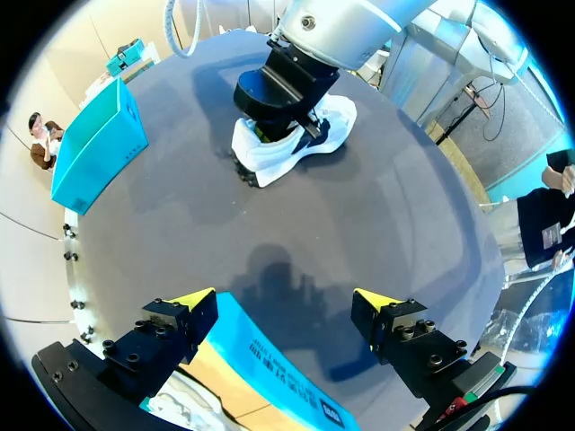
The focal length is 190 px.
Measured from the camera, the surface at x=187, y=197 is 33 centimetres away.
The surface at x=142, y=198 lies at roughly 32 centimetres from the camera.
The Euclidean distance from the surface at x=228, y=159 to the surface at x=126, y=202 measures 27 centimetres.
